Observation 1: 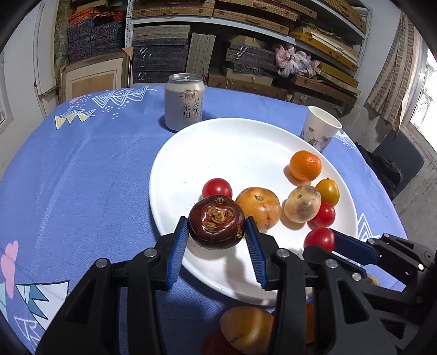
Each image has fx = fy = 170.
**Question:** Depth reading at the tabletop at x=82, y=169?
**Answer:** That's 18.2 cm.

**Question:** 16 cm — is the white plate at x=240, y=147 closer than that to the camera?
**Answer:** nope

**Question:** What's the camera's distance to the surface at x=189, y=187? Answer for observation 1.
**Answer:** I'd estimate 18.3 cm.

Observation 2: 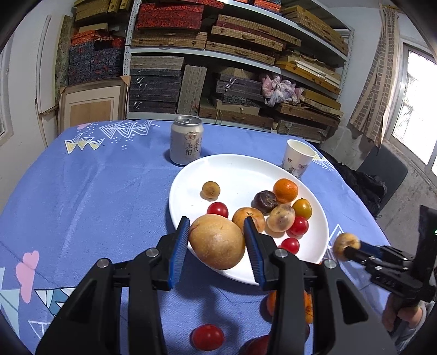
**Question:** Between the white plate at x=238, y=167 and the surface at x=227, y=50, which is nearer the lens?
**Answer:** The white plate at x=238, y=167, by the look of it.

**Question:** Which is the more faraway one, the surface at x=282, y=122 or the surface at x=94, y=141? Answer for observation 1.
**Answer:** The surface at x=282, y=122 is the farther one.

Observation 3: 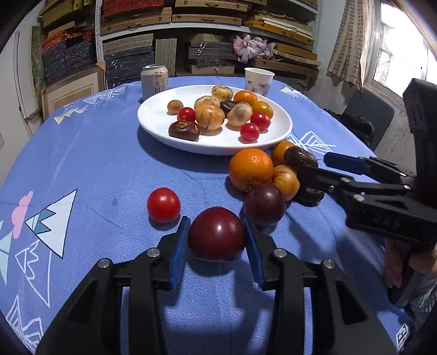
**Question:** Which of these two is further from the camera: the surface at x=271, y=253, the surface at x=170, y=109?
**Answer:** The surface at x=170, y=109 is further.

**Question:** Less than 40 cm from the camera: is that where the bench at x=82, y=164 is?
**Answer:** yep

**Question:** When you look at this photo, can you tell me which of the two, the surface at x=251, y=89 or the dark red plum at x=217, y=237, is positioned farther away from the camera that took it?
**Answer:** I'd go with the surface at x=251, y=89.

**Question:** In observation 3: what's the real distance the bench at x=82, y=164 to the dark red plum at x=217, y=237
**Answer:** That's roughly 22.8 cm.

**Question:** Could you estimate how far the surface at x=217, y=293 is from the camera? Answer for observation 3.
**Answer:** Close to 10.7 cm.

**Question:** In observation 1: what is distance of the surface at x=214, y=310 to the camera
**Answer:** I'd say 10.9 cm.

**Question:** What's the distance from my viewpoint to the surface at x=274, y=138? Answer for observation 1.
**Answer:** It's 25.6 cm away.

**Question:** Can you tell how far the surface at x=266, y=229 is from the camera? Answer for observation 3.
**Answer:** It's about 14.8 cm away.

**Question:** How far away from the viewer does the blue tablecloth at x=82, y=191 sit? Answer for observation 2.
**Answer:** 22.3 cm, roughly.

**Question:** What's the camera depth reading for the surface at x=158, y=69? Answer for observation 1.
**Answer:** I'd estimate 95.3 cm.

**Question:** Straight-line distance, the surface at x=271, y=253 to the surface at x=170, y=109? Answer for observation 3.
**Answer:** Around 27.6 cm.

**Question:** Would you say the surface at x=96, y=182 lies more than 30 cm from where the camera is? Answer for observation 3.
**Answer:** nope

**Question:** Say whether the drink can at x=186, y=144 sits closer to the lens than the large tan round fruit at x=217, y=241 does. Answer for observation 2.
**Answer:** nope

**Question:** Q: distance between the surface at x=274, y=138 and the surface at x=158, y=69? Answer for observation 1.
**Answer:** Somewhere around 111.5 cm.

